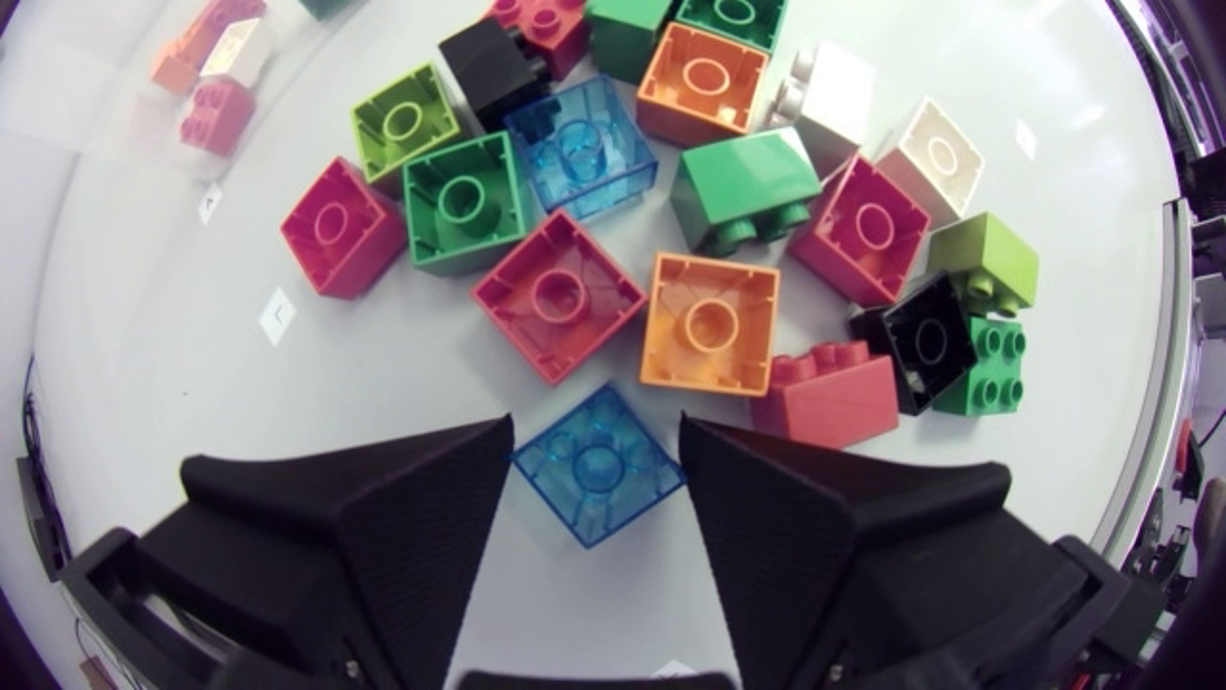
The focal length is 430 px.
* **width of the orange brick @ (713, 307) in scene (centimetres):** 3.1
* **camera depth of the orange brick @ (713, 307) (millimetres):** 104
